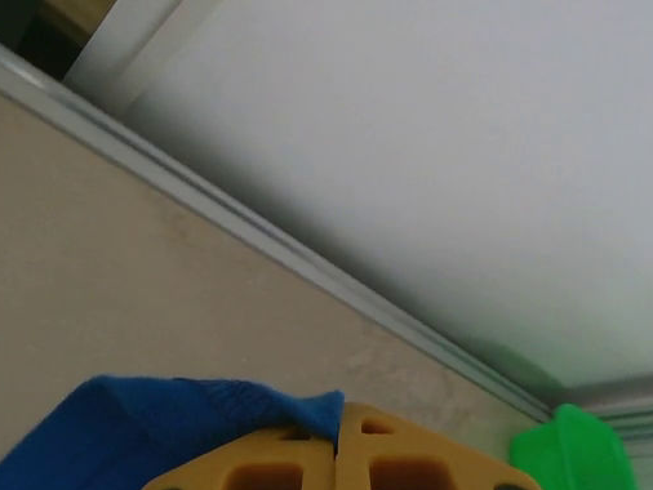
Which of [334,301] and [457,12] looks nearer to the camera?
[457,12]

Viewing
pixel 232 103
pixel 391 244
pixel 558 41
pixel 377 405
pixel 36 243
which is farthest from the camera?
pixel 391 244

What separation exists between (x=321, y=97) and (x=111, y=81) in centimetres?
21.3

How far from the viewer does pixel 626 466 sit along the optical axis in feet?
2.70

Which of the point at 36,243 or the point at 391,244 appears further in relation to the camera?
the point at 391,244

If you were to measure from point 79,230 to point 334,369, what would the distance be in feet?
0.98

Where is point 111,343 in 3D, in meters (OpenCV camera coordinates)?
(-0.166, 0.076, 0.389)

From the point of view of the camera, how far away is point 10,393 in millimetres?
329

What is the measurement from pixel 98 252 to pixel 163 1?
0.718 ft

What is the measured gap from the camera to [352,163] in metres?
0.56

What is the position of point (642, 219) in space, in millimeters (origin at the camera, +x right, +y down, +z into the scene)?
(360, -29, 567)

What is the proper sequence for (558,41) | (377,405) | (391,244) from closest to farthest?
(558,41) < (377,405) < (391,244)

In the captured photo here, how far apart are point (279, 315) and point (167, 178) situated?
0.18 metres

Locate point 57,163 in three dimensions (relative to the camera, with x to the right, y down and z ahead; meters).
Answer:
(-0.219, -0.067, 0.408)

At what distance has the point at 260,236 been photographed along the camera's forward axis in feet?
1.80

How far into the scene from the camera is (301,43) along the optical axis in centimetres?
44.5

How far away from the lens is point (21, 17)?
17.55 inches

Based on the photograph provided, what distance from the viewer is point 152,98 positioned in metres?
0.52

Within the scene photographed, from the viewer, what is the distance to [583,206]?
0.56 m

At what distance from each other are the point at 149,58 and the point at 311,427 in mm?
480

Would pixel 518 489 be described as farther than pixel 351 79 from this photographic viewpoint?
No

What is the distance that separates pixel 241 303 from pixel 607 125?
0.39 metres

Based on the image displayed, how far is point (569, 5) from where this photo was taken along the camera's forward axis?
1.270 feet
